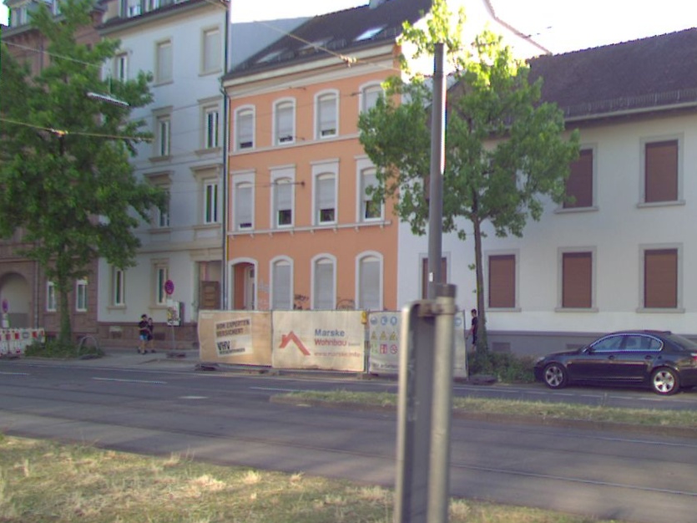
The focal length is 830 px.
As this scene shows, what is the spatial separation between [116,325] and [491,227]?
831 inches

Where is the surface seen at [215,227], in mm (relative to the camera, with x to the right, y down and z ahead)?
(-5688, -1396, 37852)

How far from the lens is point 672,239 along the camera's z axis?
2422cm

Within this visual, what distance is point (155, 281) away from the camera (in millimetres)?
40332

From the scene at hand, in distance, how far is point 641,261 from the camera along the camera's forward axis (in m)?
24.8

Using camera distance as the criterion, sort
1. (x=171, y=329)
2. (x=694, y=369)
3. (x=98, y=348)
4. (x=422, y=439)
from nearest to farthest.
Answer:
1. (x=422, y=439)
2. (x=694, y=369)
3. (x=171, y=329)
4. (x=98, y=348)

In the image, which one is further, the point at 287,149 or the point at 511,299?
the point at 287,149

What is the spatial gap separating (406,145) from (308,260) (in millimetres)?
12654

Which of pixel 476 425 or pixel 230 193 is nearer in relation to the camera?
pixel 476 425

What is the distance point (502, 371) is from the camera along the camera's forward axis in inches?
883

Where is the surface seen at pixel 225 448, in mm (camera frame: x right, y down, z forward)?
(-1547, 2333, 10924)

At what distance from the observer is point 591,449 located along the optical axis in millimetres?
10337

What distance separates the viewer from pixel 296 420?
1409 cm

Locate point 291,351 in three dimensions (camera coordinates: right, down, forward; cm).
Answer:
(-167, 266, 2572)

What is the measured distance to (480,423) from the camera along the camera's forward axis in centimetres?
1298

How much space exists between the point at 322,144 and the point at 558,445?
2458 cm

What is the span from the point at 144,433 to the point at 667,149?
1839 cm

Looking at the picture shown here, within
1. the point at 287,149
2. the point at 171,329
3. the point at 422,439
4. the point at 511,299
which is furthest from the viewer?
the point at 171,329

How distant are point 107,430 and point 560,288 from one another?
17258 millimetres

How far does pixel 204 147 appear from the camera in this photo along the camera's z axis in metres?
38.6

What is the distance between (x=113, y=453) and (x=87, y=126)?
27.1 m

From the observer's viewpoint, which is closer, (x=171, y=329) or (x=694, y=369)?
(x=694, y=369)

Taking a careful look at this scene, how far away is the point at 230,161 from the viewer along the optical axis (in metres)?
37.2
